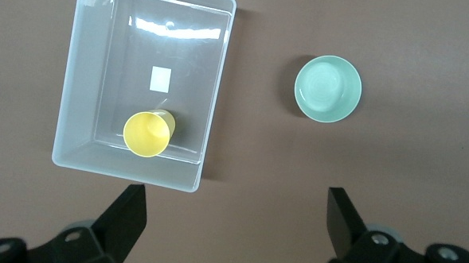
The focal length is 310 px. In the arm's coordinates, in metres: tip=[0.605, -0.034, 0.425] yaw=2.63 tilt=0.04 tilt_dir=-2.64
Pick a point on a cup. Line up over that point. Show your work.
Cup: pixel (149, 129)
Where the gripper would land: (248, 107)
Gap right in the image ≈ -0.181 m
Gap up in the image ≈ -0.034 m
Image right, in the arm's axes = (cos(yaw), sin(yaw)) = (cos(2.63), sin(2.63)) = (-0.872, 0.490)
Image up, in the arm's axes = (-sin(yaw), cos(yaw)) = (-0.490, -0.872)
Move = gap right × image right + gap up × image up = -0.181 × (-0.872, 0.490) + (-0.034) × (-0.490, -0.872) = (0.174, -0.059) m
Target = tip + move = (0.605, -0.034) + (0.174, -0.059) = (0.779, -0.093) m
Length of the move = √(0.174² + (-0.059)²) = 0.184 m
Lined up already (within 0.02 m)? 0.184 ≥ 0.02, so no
